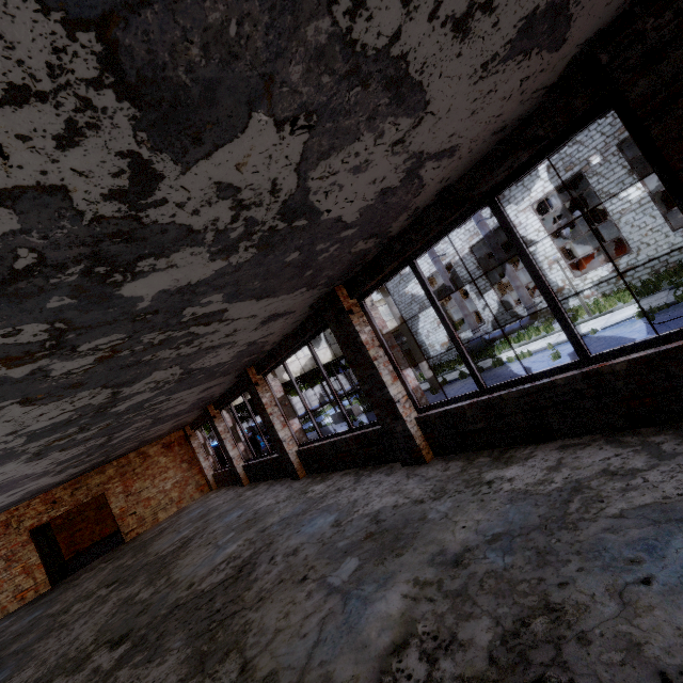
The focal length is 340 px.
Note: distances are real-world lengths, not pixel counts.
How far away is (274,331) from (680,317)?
11496 millimetres

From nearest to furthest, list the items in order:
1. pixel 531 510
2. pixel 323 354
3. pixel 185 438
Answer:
pixel 531 510
pixel 185 438
pixel 323 354

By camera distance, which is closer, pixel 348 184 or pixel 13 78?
pixel 13 78

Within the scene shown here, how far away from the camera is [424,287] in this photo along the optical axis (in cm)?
480

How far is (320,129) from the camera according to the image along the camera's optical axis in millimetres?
2072

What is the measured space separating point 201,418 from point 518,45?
48.8 feet

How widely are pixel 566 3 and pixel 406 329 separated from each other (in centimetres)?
1709

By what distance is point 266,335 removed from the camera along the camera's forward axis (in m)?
6.56

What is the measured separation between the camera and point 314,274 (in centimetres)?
457

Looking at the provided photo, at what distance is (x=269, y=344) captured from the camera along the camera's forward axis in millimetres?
7492

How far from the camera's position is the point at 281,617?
11.1ft

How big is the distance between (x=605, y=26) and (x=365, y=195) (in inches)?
82.2

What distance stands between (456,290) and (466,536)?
2296 cm

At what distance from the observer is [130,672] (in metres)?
3.82

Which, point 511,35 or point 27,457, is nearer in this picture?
point 511,35

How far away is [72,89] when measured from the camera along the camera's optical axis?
1.25 meters

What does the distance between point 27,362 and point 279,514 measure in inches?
205

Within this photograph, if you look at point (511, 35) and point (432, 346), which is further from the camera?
point (432, 346)

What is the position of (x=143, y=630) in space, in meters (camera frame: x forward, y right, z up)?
(4.75, -2.76, -4.02)

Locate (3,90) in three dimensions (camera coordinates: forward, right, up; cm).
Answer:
(116, -114, 85)

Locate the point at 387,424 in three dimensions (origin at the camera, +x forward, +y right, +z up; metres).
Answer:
(5.75, 0.78, -1.39)

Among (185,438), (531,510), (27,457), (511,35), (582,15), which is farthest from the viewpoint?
(185,438)

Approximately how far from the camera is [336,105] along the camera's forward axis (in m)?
1.95
